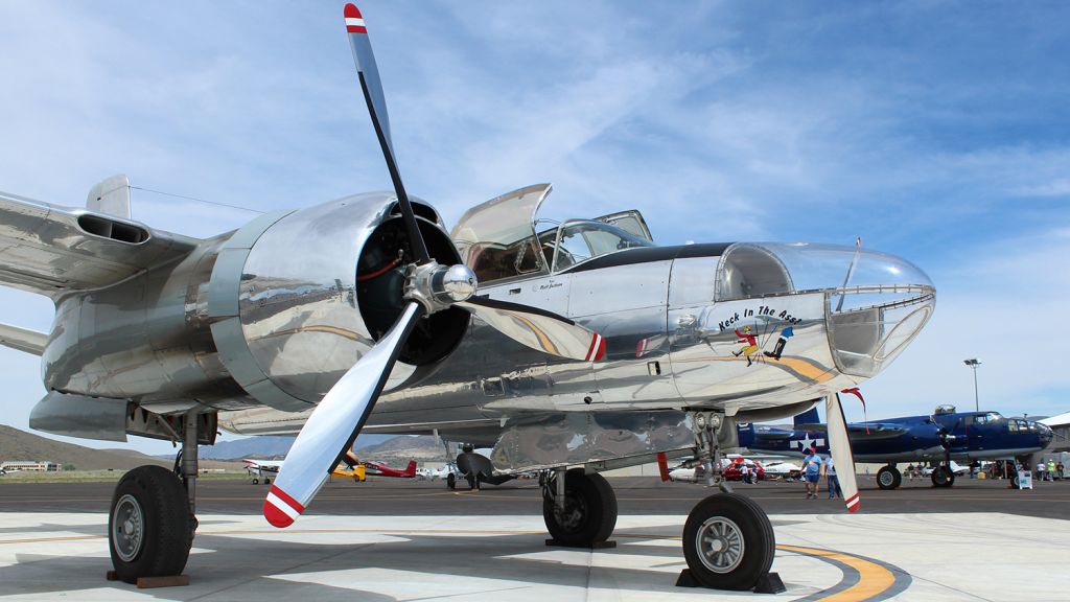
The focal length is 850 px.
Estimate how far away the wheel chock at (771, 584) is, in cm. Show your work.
Edges: (753, 589), (786, 588)
Actual size ~ 27.2 cm
Size in pixels = sqrt((786 - 753)**2 + (589 - 588)**2) = 33 px
Depth = focal length * actual size / size in pixels = 850 * 27.2 / 33 = 700.6 cm
